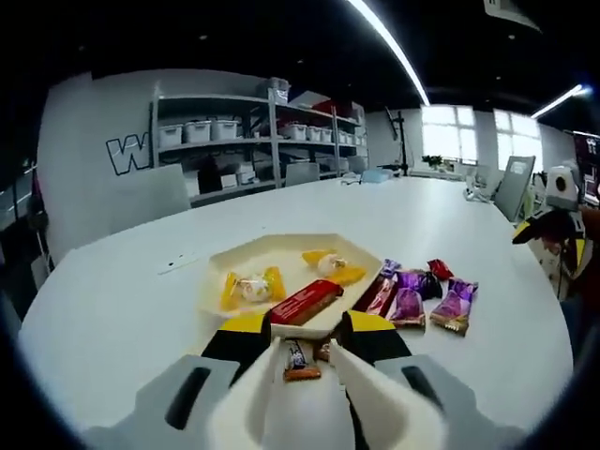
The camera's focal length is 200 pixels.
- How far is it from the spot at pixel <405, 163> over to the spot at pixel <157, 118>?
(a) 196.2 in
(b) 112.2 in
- b
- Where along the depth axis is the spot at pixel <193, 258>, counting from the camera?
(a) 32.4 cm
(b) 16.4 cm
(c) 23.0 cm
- a
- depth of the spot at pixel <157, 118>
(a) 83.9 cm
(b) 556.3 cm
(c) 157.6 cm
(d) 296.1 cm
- c
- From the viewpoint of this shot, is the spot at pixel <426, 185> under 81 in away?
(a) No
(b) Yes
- b
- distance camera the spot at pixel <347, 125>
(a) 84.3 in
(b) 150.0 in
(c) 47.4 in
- b
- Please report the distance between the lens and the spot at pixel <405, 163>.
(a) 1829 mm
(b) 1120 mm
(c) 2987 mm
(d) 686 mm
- a
